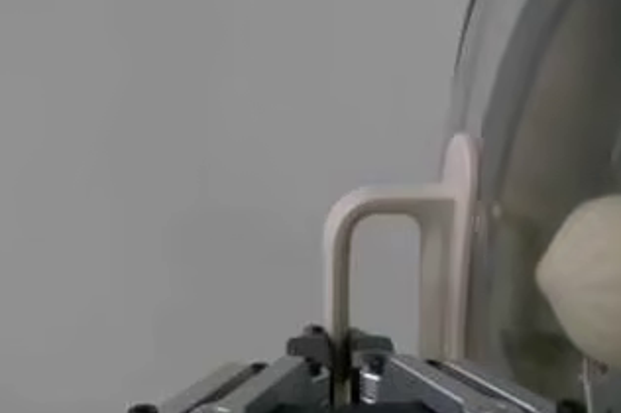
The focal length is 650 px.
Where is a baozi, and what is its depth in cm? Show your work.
Pixel: (614, 268)
Opposite edges: (615, 195), (615, 366)
Span in the image = 366 − 195 = 171 px
True span ≈ 7.5 cm
Depth = focal length × true span ÷ span in the image = 650 × 7.5 ÷ 171 = 28.5 cm
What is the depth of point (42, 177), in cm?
54.3
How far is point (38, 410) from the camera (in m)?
0.581
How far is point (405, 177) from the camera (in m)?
0.545
